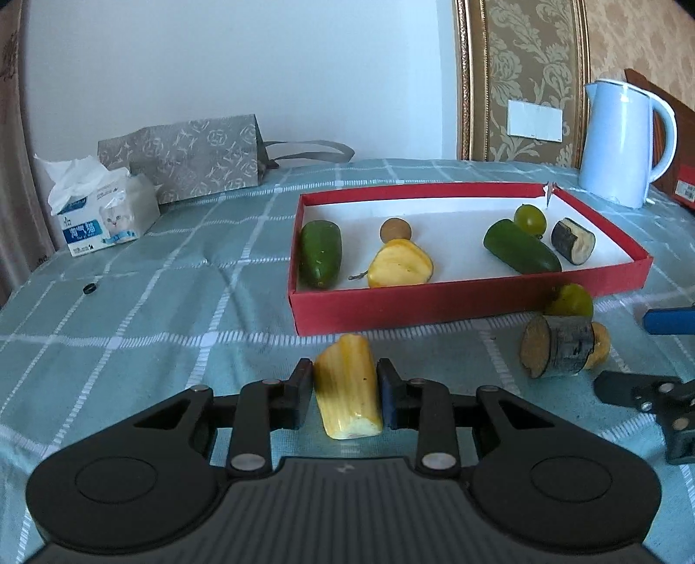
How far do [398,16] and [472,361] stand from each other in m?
0.80

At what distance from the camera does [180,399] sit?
0.09 m

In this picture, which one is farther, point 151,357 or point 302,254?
point 302,254

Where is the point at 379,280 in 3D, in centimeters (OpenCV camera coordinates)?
(2.4, -0.6, 22.1)

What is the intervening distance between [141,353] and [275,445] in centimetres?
12.8

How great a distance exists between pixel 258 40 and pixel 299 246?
66.8 centimetres

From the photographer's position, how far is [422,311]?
7.77 inches

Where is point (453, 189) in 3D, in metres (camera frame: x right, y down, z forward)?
(0.125, -0.115, 0.348)

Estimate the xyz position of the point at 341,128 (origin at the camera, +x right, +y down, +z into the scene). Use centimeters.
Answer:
(-0.8, -39.0, 72.0)

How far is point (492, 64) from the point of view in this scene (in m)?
0.55

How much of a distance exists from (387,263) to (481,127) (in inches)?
24.14

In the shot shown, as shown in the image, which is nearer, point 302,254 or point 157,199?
point 302,254

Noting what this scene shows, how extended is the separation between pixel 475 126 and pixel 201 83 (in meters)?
0.66

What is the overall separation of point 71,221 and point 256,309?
344 mm

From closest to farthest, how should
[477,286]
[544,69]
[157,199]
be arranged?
1. [477,286]
2. [157,199]
3. [544,69]

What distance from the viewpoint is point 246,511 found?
0.148ft

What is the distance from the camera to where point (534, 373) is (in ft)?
0.51

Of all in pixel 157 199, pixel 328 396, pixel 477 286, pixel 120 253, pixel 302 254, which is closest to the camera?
pixel 328 396

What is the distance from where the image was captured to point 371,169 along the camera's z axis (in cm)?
53.7

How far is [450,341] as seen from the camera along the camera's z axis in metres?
0.19

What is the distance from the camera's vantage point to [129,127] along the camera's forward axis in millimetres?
648

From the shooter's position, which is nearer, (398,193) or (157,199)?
(398,193)

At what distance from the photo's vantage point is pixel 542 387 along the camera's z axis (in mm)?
153
